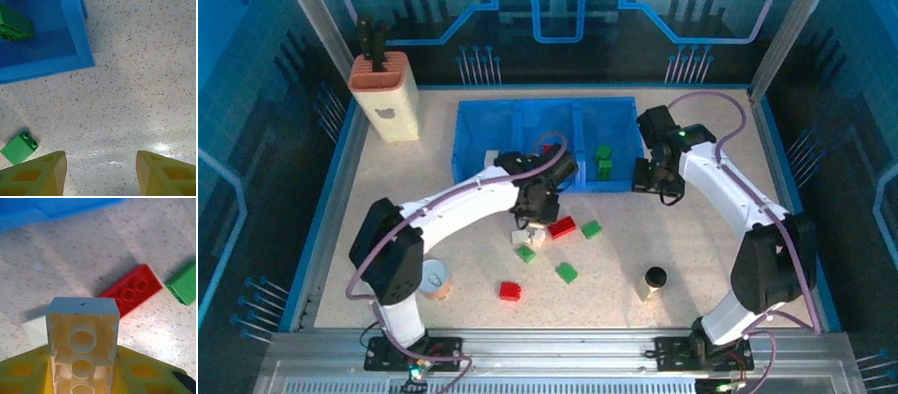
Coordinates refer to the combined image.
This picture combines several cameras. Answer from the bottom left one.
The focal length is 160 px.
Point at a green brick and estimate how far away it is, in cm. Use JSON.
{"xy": [189, 281], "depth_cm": 16.6}
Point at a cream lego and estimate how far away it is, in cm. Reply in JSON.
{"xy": [82, 320], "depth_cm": 7.5}
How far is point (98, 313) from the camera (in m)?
0.073
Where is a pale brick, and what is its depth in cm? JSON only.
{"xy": [36, 331], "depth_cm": 17.9}
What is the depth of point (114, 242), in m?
0.174
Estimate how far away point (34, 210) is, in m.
0.121
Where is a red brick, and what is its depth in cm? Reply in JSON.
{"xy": [132, 290], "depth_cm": 16.2}
